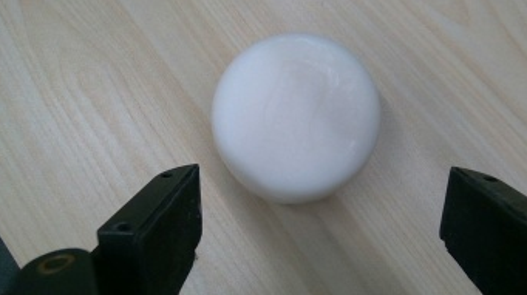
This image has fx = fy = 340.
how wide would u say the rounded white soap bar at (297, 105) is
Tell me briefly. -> Looks like 0.064 m.
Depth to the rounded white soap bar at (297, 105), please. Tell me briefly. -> 0.123 m or so.
